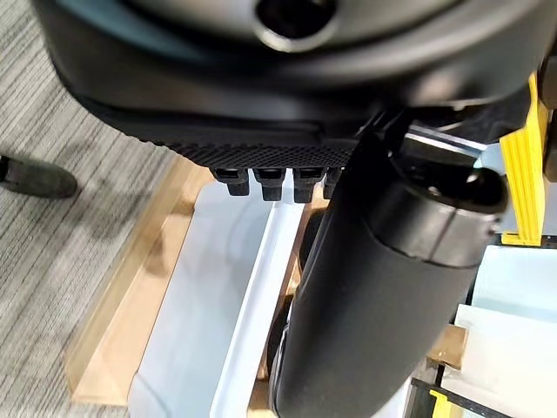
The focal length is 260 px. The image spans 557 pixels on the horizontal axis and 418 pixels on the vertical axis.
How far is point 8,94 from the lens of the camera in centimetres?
45.2

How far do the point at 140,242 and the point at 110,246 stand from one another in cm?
13.8

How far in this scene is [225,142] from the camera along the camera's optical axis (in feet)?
0.219

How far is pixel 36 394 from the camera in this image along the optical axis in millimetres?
497

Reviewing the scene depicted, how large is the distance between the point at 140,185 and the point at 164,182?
4.15 inches

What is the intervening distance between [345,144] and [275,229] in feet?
0.602

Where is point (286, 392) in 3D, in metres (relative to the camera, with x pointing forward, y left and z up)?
(0.085, 0.002, -0.056)

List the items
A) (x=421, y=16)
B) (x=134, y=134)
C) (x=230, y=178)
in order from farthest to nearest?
(x=230, y=178) > (x=134, y=134) > (x=421, y=16)

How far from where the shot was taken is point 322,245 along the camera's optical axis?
68 mm

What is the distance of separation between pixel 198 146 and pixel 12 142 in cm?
61.5

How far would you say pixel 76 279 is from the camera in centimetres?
53.2

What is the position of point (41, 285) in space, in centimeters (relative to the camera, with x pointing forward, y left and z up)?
(49.9, 47.7, -12.6)

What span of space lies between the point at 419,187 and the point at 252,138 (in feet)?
0.125

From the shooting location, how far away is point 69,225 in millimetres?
522

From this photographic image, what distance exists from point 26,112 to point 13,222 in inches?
7.87

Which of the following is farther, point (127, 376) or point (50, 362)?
point (50, 362)

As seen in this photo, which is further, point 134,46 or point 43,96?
point 43,96

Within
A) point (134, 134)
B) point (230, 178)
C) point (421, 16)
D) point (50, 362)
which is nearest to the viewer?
point (421, 16)

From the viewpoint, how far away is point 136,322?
1.461 feet

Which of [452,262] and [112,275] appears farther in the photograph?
[112,275]

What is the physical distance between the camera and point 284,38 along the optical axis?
4.4 centimetres

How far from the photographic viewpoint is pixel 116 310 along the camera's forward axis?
16.90 inches

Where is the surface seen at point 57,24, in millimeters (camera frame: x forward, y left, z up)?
(41, 37, 31)
